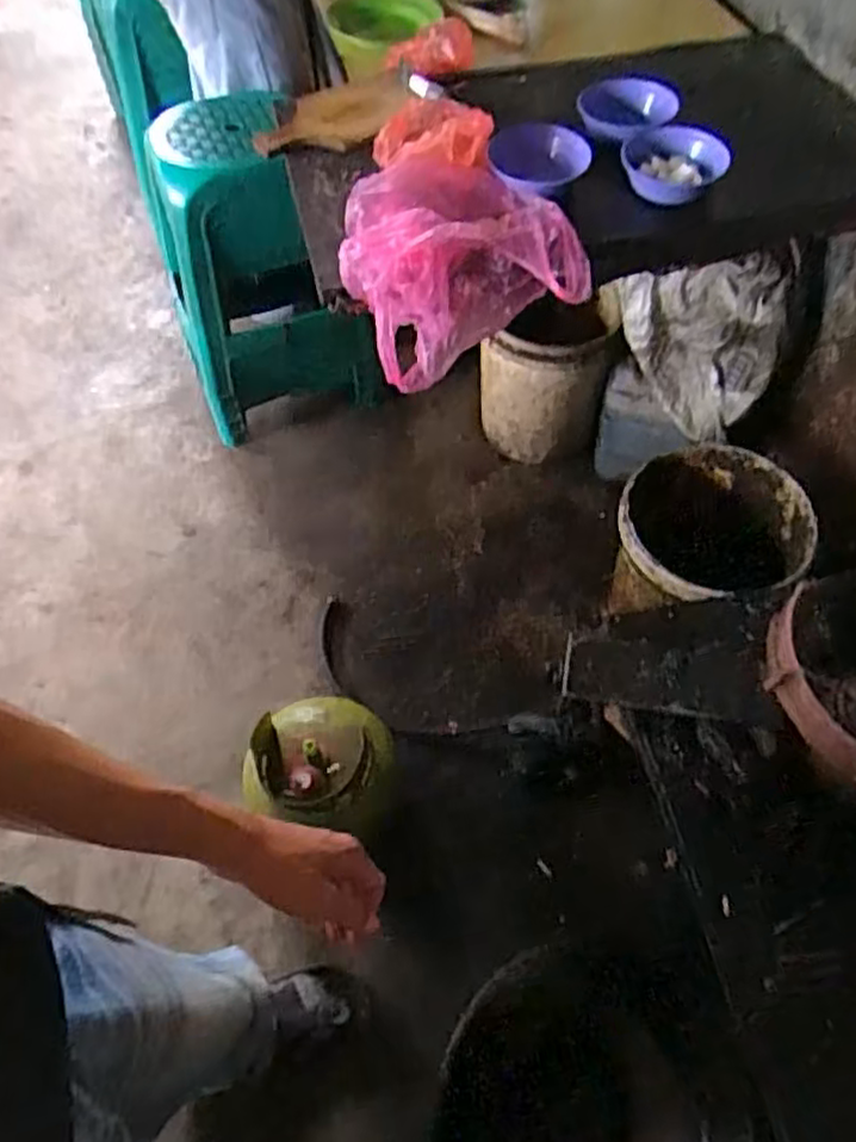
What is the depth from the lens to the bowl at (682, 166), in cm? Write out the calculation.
Edges: (620, 162), (731, 162)
True size parallel to the image plane ≈ 16.3 cm
Apparent size = 731 - 620 = 111 px
Focal length ≈ 790 px
Distance = focal length · true size / apparent size = 790 · 16.3 / 111 = 116.0 cm
